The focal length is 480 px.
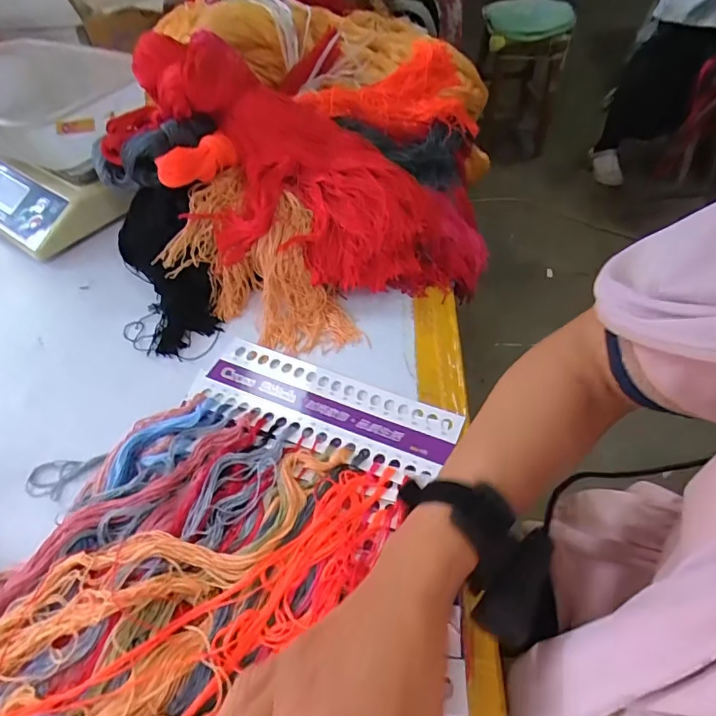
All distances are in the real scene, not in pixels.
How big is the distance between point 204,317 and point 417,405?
24.8 cm

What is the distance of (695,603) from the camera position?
179mm

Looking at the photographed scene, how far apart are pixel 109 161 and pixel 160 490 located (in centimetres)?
43.0

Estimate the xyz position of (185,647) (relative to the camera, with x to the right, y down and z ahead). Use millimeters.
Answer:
(-111, 185, 307)

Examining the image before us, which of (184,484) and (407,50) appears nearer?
(184,484)

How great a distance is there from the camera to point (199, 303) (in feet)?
1.70

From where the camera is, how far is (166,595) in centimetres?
32.1

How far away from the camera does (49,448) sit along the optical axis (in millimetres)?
432

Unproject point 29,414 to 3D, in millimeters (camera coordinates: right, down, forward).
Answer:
(-311, 54, 456)

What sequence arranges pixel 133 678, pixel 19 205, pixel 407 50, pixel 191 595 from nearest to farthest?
pixel 133 678 < pixel 191 595 < pixel 19 205 < pixel 407 50

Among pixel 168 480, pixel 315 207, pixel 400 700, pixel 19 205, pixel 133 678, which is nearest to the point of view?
pixel 400 700

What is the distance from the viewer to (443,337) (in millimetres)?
487

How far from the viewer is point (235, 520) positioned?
0.37 metres

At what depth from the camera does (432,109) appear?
68.5cm

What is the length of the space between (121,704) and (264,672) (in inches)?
3.55

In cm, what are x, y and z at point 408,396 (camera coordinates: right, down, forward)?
(4.7, 3.5, 44.4)

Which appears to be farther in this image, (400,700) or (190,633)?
(190,633)

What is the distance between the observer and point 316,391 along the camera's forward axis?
451 mm

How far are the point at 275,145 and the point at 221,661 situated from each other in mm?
495

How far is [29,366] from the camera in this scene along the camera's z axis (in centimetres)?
49.4

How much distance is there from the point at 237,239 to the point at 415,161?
9.68 inches

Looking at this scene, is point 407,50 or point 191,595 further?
point 407,50

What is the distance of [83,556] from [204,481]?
3.72 inches
